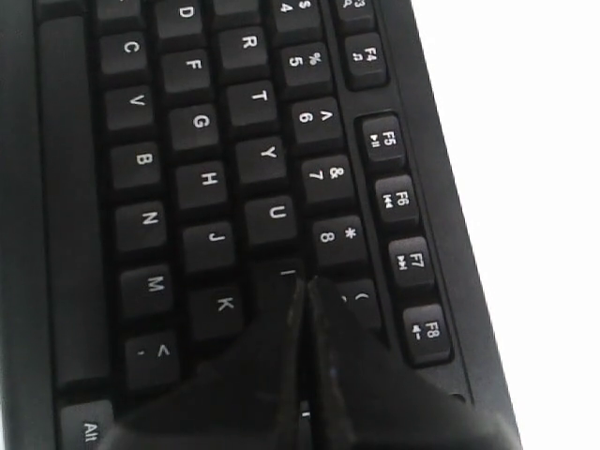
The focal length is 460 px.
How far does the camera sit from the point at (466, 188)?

about 0.164 m

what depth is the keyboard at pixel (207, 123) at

about 0.144 m

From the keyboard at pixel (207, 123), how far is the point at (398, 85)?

about 0.062 m

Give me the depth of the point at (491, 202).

about 0.163 m

